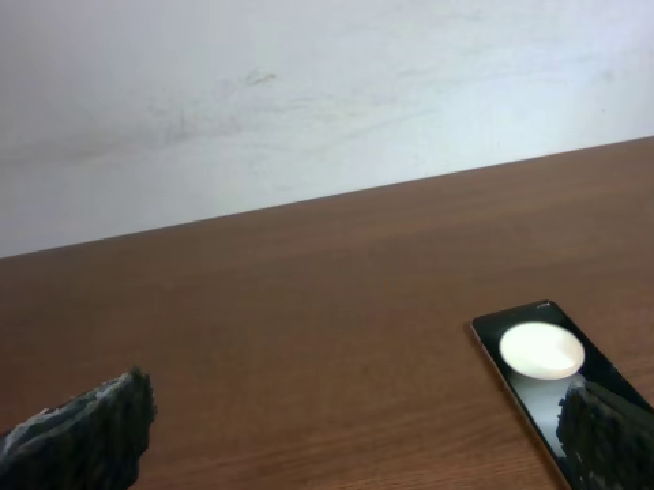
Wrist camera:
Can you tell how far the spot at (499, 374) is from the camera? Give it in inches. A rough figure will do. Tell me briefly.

From where the picture was taken, the spot at (499, 374) is about 12 inches away.

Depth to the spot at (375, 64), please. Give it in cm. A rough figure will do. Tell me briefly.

The spot at (375, 64) has a depth from the camera of 54 centimeters.

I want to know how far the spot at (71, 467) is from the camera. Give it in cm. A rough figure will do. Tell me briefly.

From where the picture was taken, the spot at (71, 467) is about 8 centimeters away.

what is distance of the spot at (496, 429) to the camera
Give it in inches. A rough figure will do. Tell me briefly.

Looking through the camera, the spot at (496, 429) is about 10 inches away.

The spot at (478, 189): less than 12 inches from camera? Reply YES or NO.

NO

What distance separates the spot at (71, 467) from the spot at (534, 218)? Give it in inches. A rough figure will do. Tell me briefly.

Taking depth into account, the spot at (71, 467) and the spot at (534, 218) are 19 inches apart.

